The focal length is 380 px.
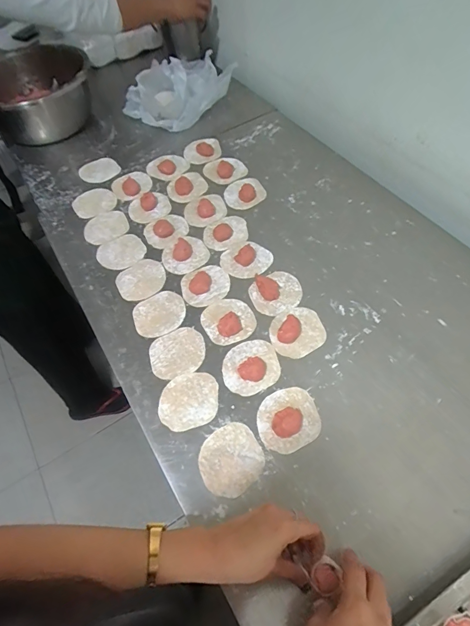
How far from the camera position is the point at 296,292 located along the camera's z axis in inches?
24.73

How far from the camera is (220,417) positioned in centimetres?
52.5

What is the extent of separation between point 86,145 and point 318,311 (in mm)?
710

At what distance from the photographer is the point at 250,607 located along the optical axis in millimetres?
407

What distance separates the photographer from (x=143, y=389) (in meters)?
0.560

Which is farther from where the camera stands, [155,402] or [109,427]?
[109,427]

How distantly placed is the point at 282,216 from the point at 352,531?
528mm

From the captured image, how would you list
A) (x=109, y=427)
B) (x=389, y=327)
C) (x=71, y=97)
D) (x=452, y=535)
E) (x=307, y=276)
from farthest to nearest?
(x=109, y=427), (x=71, y=97), (x=307, y=276), (x=389, y=327), (x=452, y=535)

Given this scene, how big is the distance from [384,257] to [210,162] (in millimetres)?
426

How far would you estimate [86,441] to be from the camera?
4.450 feet

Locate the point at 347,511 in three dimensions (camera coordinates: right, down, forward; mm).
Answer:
(134, 238, 451)

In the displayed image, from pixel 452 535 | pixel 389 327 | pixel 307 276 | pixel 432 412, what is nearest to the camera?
pixel 452 535

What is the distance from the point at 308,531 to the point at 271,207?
0.559 metres

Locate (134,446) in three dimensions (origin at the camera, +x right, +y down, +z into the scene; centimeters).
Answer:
(-35.2, 46.7, 132.2)

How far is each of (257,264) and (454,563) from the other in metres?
0.485

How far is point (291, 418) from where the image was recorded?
1.627 feet

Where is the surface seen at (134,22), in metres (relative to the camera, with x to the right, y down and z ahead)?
(-0.226, -0.650, 0.846)

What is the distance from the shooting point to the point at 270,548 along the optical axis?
1.237 ft

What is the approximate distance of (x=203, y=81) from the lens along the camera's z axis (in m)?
0.894

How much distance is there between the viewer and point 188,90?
0.854m

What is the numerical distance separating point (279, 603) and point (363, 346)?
0.339 metres

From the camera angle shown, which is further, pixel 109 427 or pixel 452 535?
pixel 109 427

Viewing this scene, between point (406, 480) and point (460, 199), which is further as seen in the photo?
point (460, 199)
